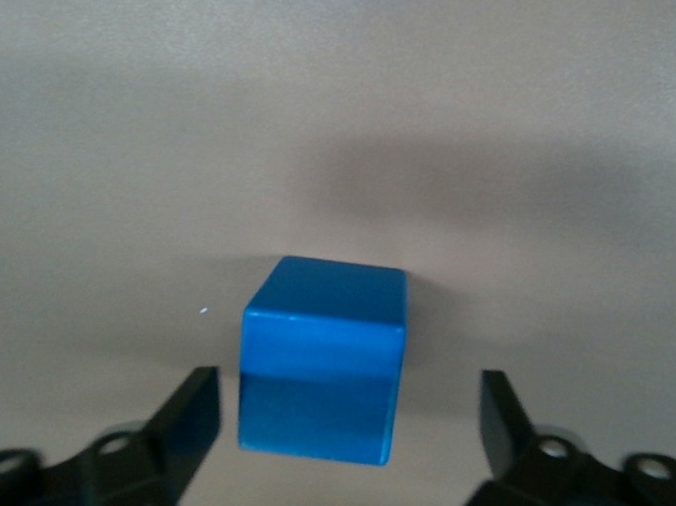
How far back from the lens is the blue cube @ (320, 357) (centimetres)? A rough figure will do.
14 cm.
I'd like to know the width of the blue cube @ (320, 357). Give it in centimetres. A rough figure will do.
5 cm.
